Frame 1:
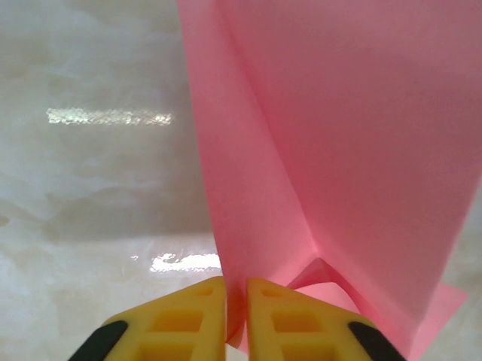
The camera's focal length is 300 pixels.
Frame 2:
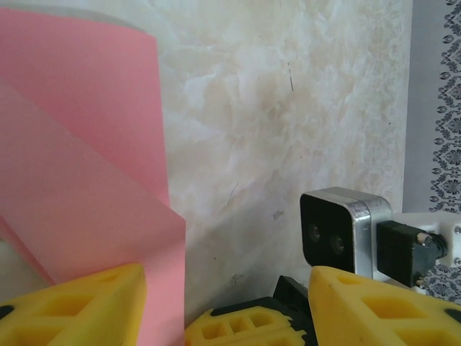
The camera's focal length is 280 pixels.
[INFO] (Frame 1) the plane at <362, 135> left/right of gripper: right
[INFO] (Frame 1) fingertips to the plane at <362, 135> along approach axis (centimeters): 3.6
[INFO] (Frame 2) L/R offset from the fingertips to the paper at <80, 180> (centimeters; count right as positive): -4.5
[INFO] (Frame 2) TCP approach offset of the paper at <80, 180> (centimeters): 0.7
